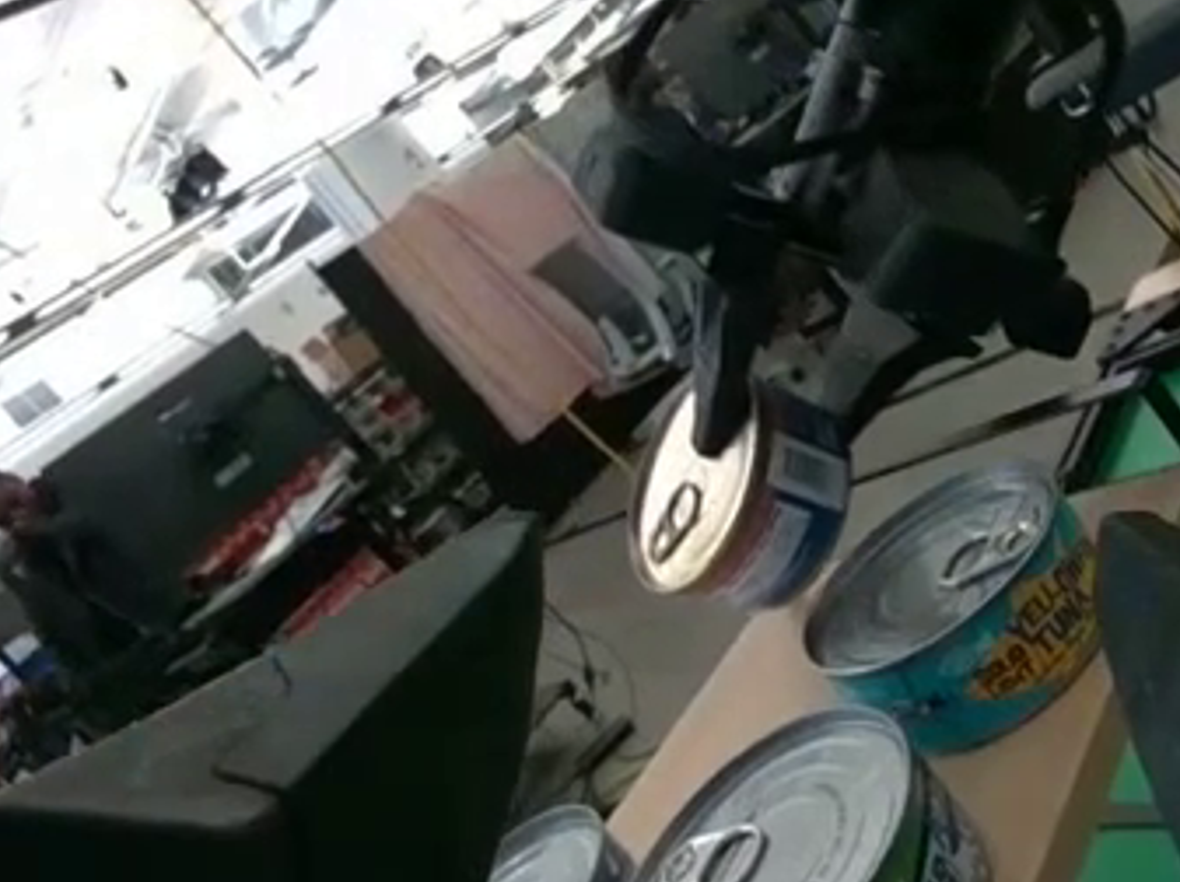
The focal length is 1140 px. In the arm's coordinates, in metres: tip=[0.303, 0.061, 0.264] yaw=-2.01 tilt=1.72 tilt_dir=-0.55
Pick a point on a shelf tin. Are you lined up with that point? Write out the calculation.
Shelf tin: at (975, 600)
Going straight down, the gripper lands: below the image
Offset right in the image ≈ 0.003 m
Offset up in the image ≈ 0.165 m
Image right, in the arm's axes = (cos(yaw), sin(yaw)) = (cos(-2.01), sin(-2.01)) = (-0.425, -0.905)
Image up, in the arm's axes = (-sin(yaw), cos(yaw)) = (0.905, -0.425)
Move = offset right · image right + offset up · image up = 0.003 · (-0.425, -0.905) + 0.165 · (0.905, -0.425) = (0.148, -0.073) m
New position = tip + move = (0.303, 0.061) + (0.148, -0.073) = (0.451, -0.012) m
Length of the move = √(0.148² + (-0.073)²) = 0.165 m
Lined up (within 0.02 m)? 0.165 ≥ 0.02, so no
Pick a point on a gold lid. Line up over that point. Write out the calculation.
Gold lid: at (702, 523)
Going straight down, the gripper lands: below the image
Offset right in the image ≈ -0.061 m
Offset up in the image ≈ 0.263 m
Image right, in the arm's axes = (cos(yaw), sin(yaw)) = (cos(-2.01), sin(-2.01)) = (-0.425, -0.905)
Image up, in the arm's axes = (-sin(yaw), cos(yaw)) = (0.905, -0.425)
Move = offset right · image right + offset up · image up = -0.061 · (-0.425, -0.905) + 0.263 · (0.905, -0.425) = (0.264, -0.057) m
New position = tip + move = (0.303, 0.061) + (0.264, -0.057) = (0.567, 0.004) m
Length of the move = √(0.264² + (-0.057)²) = 0.270 m
Lined up before the move (within 0.02 m)? 0.270 ≥ 0.02, so no
